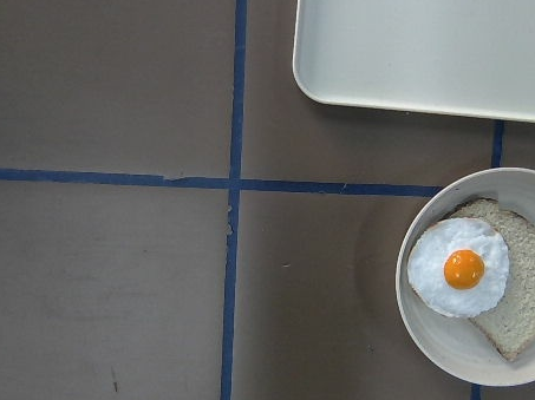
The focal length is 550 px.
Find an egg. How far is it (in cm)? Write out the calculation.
Location: (458, 263)
Edges: (408, 267), (508, 267)
Span in the image = 508 - 408 = 100 px
Actual span: about 9.1 cm
Depth = focal length * actual span / span in the image = 550 * 9.1 / 100 = 50.0 cm
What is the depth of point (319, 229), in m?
0.507
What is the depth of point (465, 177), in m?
0.480
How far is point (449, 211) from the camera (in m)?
0.500
